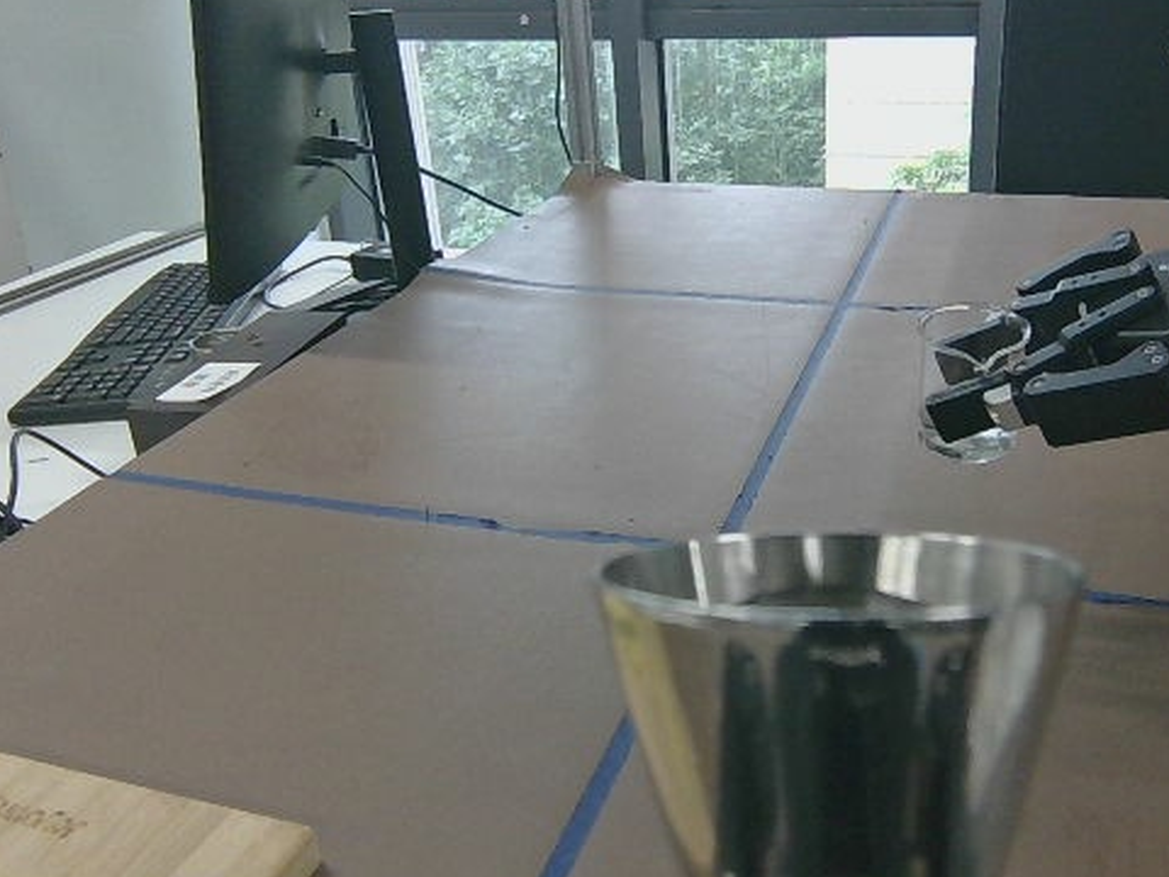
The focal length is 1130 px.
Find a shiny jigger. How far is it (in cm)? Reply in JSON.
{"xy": [836, 761], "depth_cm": 21.7}
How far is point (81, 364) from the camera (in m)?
1.12
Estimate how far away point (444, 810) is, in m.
0.45
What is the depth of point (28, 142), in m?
2.16
